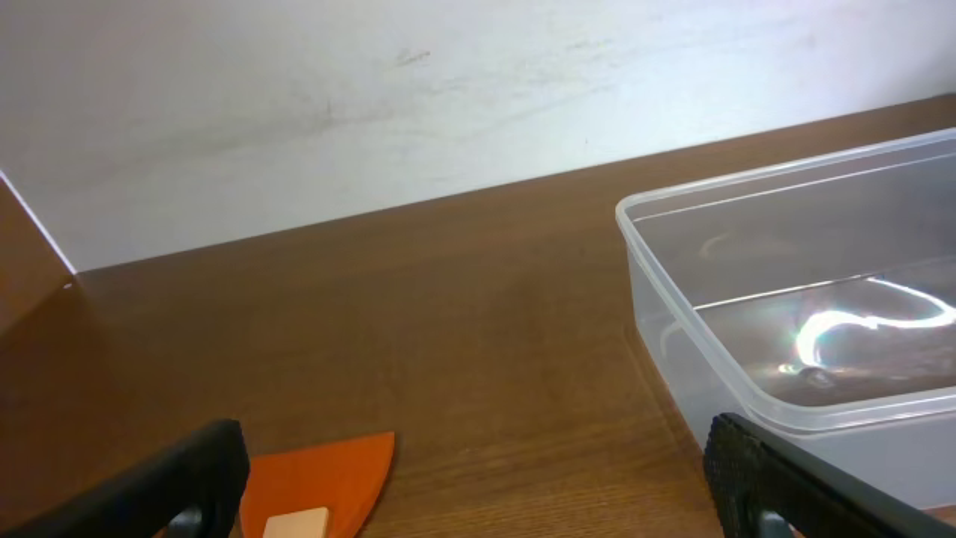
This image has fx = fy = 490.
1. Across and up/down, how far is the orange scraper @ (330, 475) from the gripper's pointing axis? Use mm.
You'd move 88 mm to the left and 163 mm down.
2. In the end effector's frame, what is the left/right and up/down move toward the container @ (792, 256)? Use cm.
In the gripper's frame, pointing the fingers straight at the container @ (792, 256) calls for a shift of 21.9 cm to the right and 6.7 cm down.
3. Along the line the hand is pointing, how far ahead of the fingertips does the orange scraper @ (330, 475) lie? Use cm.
13.2 cm in the pointing direction.
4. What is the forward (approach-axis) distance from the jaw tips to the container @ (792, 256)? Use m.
Approx. 0.237 m.
